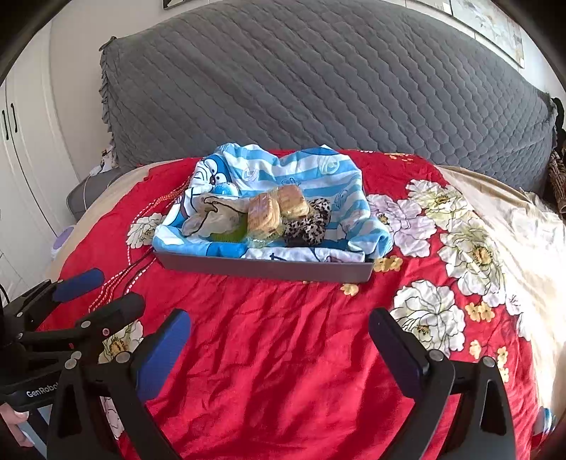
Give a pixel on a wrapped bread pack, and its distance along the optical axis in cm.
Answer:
(273, 210), 27.8 cm

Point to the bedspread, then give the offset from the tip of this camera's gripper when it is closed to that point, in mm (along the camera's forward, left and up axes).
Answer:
[268, 354], offset (75, 14, -74)

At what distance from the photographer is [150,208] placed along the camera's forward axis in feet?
1.284

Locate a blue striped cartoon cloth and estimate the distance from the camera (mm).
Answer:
[317,170], 362 mm

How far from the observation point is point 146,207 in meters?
0.391

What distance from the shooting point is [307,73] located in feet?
1.511

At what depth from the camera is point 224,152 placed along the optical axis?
377mm

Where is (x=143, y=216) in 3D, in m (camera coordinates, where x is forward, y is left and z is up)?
(0.375, 0.282, 0.062)

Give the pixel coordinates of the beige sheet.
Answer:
(524, 219)

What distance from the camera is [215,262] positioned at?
266mm

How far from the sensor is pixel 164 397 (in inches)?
6.59

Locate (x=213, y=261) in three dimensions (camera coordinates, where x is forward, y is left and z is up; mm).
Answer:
(267, 87, -18)

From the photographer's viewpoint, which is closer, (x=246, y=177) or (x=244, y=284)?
(x=244, y=284)

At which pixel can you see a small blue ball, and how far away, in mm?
[224, 190], 345 mm

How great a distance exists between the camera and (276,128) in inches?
22.54

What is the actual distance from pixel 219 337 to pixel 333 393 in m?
0.135

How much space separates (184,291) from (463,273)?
1.279ft

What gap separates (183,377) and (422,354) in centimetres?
22.7

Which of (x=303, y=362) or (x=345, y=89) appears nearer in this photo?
(x=303, y=362)

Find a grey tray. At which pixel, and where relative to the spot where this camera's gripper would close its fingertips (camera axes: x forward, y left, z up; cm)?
[262,269], offset (13.0, 2.4, 1.0)

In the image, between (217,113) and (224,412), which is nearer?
(224,412)

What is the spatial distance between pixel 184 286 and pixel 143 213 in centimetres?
22.0

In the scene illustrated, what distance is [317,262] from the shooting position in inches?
9.32
